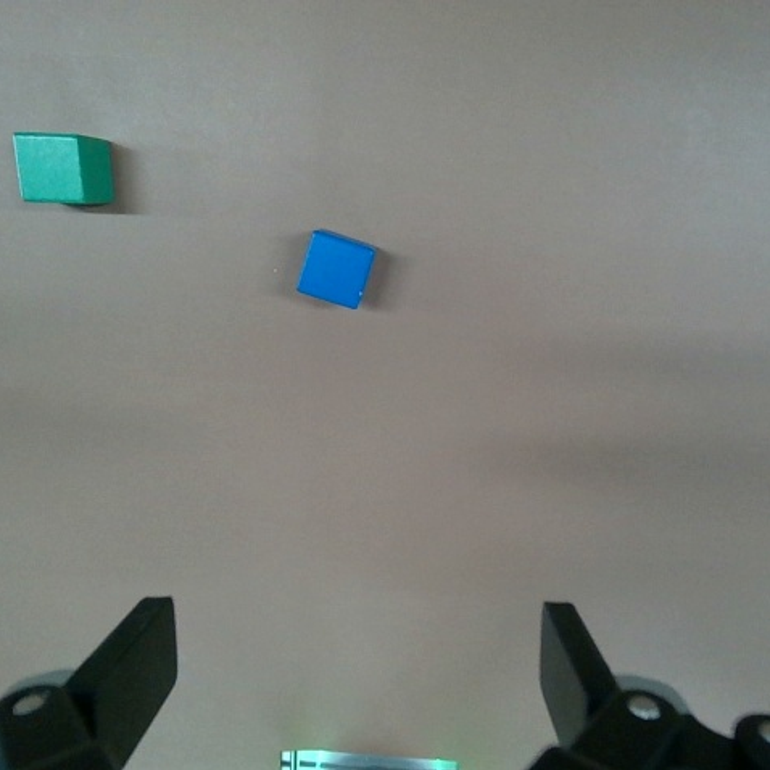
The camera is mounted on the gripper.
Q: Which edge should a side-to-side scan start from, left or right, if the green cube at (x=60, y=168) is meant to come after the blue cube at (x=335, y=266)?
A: right
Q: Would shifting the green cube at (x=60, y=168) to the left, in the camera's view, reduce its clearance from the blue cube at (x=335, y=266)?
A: no
